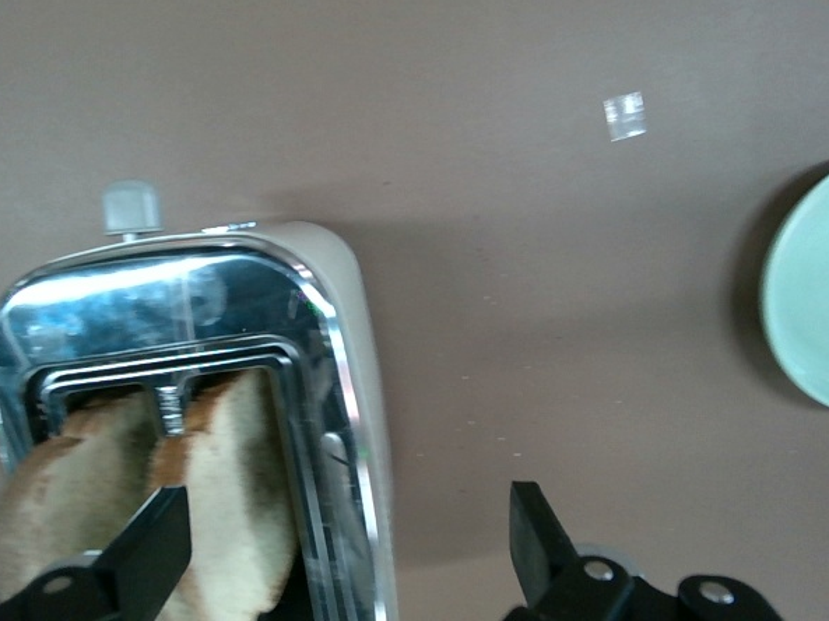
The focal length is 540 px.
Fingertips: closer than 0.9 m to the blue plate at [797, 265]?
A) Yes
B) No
A) Yes
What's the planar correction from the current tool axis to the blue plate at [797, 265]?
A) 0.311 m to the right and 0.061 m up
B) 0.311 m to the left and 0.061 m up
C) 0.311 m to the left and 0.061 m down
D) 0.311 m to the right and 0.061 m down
A) 0.311 m to the right and 0.061 m up
